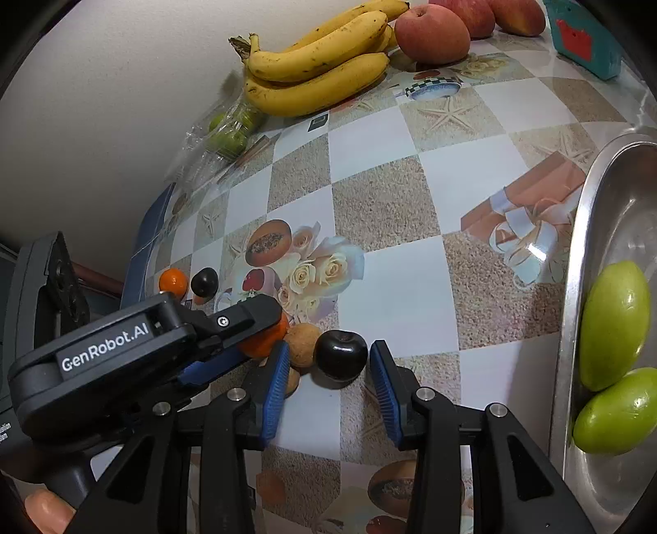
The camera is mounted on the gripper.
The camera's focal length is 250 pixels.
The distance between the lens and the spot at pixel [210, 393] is 19 centimeters.
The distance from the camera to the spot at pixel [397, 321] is 13 centimeters.
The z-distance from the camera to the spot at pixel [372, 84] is 19 centimeters.
